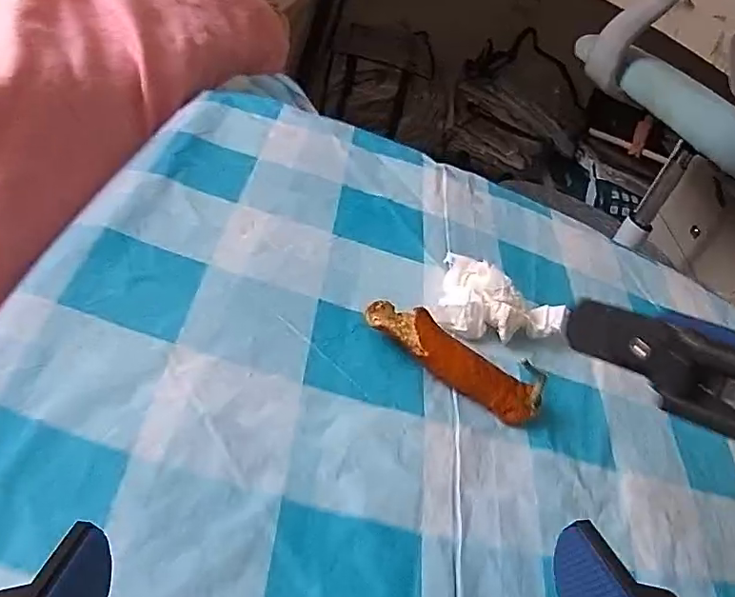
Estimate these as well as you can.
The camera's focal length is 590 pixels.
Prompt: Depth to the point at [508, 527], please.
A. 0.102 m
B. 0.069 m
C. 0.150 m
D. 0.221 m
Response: D. 0.221 m

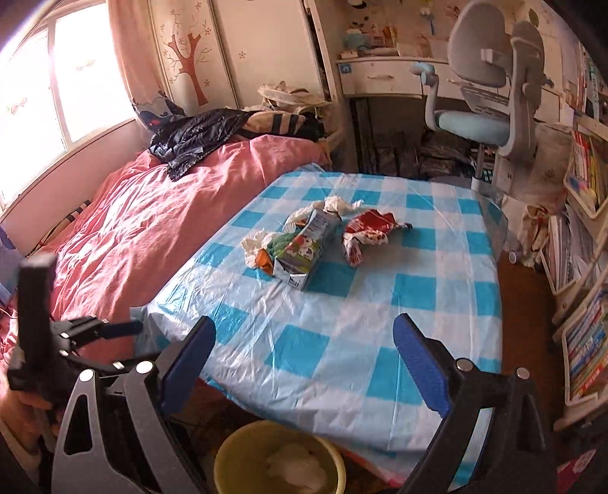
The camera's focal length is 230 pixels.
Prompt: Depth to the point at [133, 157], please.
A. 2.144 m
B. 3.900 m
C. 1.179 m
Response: C. 1.179 m

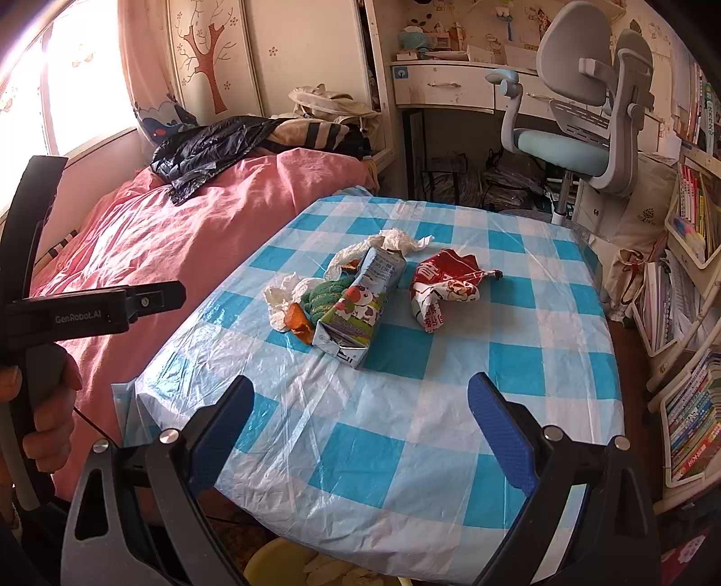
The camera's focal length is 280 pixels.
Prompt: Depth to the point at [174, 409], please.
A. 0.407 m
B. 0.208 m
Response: B. 0.208 m

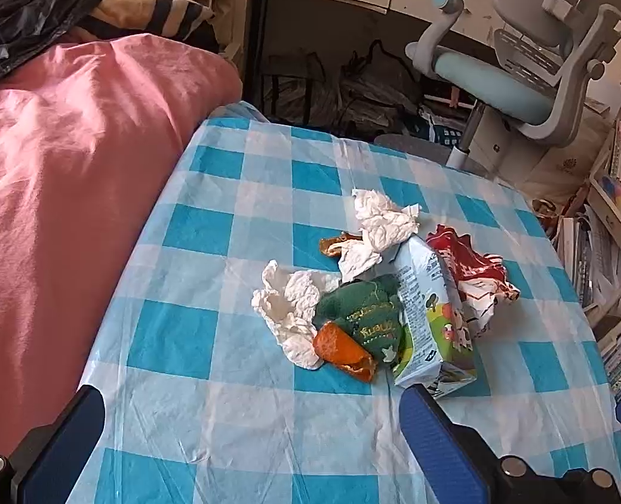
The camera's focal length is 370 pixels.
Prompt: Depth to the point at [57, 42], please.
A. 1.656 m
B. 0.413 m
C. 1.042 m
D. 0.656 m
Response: B. 0.413 m

